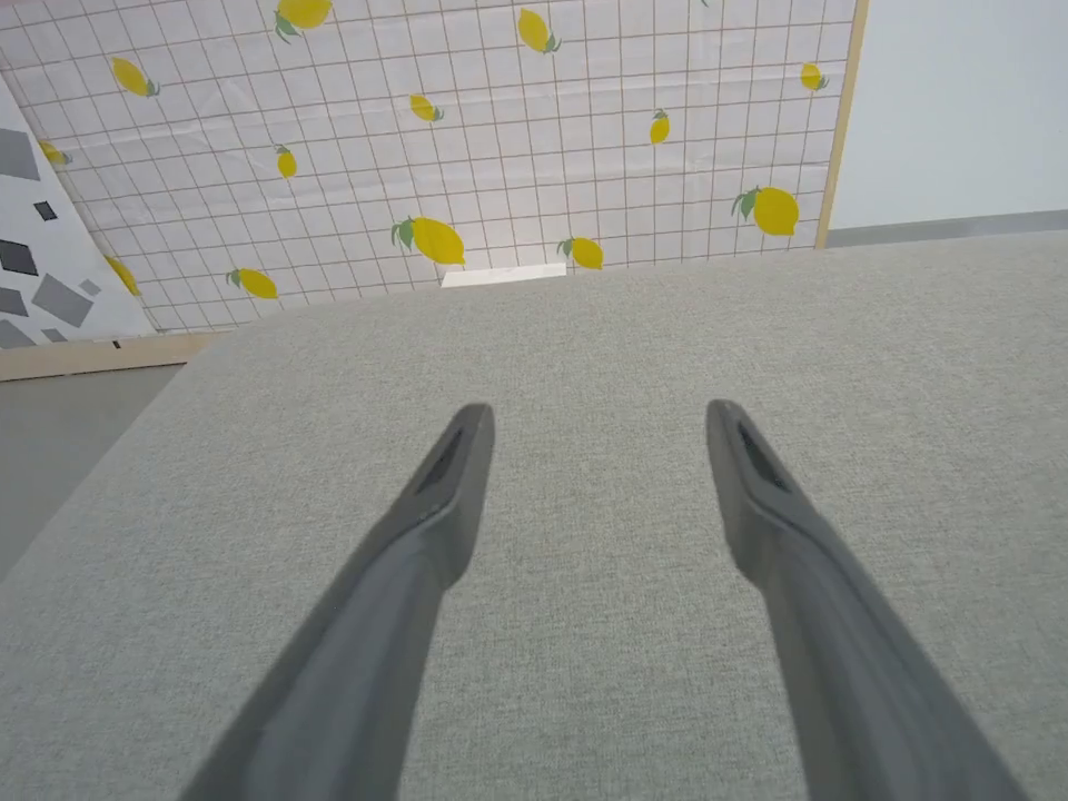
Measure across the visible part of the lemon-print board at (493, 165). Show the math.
True size ≈ 124.9 cm
Endpoints: (50, 165), (828, 165)
Size in the image = 828 - 50 = 778 px
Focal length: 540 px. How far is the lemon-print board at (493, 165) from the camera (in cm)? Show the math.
Depth = focal length × true size / size in the image = 540 × 124.9 / 778 = 86.7 cm
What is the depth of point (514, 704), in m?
0.194
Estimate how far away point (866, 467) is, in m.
0.256
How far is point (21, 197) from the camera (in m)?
0.841
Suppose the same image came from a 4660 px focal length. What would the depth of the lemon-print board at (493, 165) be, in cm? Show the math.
Depth = focal length × true size / size in the image = 4660 × 124.9 / 778 = 748.1 cm
